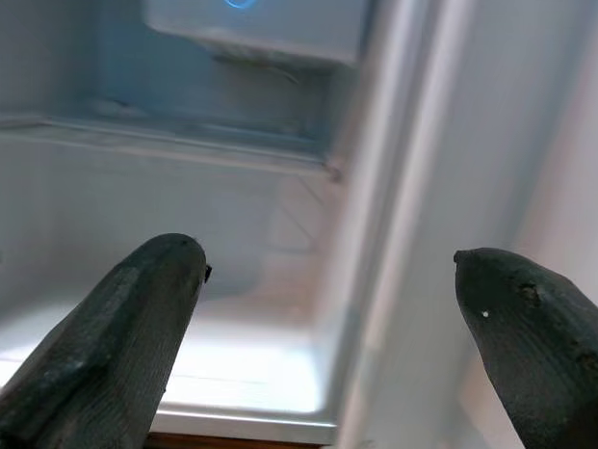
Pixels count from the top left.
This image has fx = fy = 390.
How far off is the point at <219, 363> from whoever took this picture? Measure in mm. 341 mm
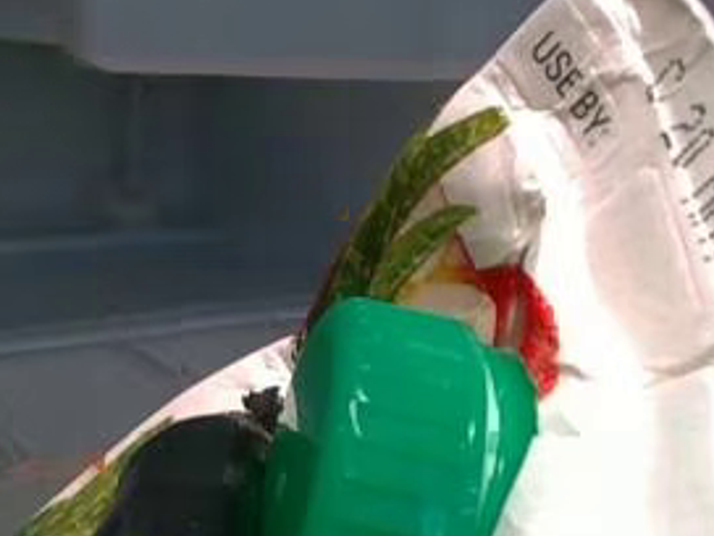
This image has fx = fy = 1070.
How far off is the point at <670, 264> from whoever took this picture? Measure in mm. 78 mm
